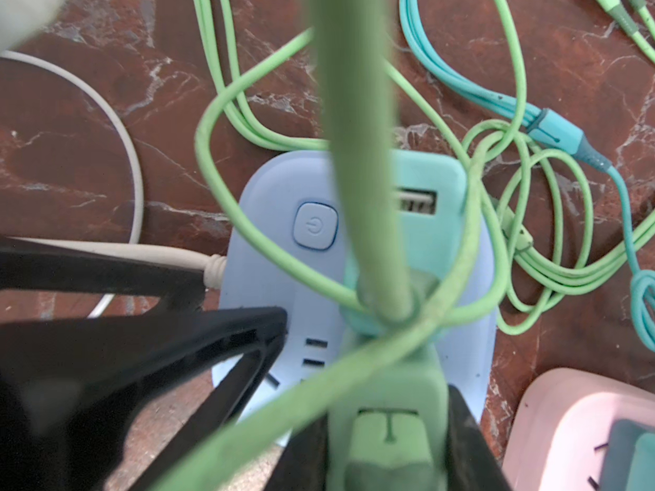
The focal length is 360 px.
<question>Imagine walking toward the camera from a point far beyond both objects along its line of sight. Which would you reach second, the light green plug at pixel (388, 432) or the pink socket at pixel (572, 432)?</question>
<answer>The light green plug.</answer>
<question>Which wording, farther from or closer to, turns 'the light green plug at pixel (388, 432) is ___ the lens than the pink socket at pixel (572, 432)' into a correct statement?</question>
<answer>Closer to.</answer>
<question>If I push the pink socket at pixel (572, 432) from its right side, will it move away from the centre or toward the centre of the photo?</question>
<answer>Toward the centre.</answer>
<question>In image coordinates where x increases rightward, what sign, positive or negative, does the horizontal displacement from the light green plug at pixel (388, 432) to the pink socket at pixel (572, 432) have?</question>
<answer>Positive.</answer>
